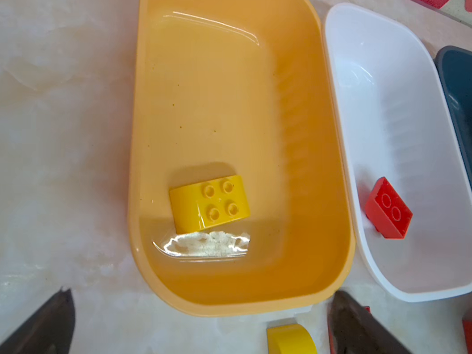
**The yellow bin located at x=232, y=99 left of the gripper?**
No.

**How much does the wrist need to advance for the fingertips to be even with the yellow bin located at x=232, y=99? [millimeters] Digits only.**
206

